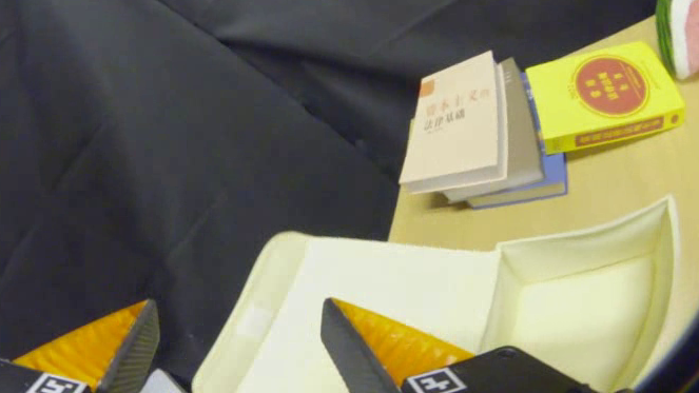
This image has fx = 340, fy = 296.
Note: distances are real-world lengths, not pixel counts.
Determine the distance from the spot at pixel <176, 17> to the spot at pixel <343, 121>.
around 61.2 cm
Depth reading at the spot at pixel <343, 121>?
around 102.9 cm
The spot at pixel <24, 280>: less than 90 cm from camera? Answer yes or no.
yes
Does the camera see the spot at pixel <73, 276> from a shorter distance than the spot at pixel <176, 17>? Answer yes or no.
yes
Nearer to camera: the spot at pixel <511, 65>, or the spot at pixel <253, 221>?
the spot at pixel <511, 65>
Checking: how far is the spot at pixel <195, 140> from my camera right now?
around 78.1 cm
